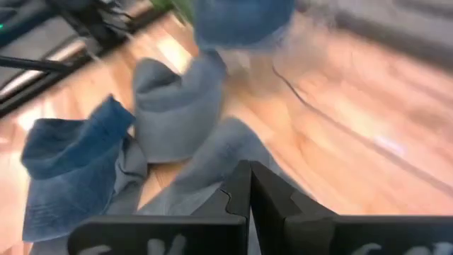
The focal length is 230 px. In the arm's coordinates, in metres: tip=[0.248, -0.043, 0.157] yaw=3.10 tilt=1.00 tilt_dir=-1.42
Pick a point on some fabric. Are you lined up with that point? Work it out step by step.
Fabric: at (178, 100)
Spot straight below the gripper: (285, 238)
Gap right in the picture ≈ -0.124 m
Gap up in the picture ≈ 0.181 m
Picture right, in the arm's axes = (cos(yaw), sin(yaw)) = (cos(3.10), sin(3.10)) = (-0.999, 0.042)
Picture up, in the arm's axes = (-sin(yaw), cos(yaw)) = (-0.042, -0.999)
Move = gap right * picture right + gap up * picture up = -0.124 * (-0.999, 0.042) + 0.181 * (-0.042, -0.999) = (0.116, -0.186) m
New position = tip + move = (0.248, -0.043) + (0.116, -0.186) = (0.364, -0.229) m
Length of the move = sqrt(0.116^2 + (-0.186)^2) = 0.219 m
Lined up (within 0.02 m)? 0.219 >= 0.02, so no
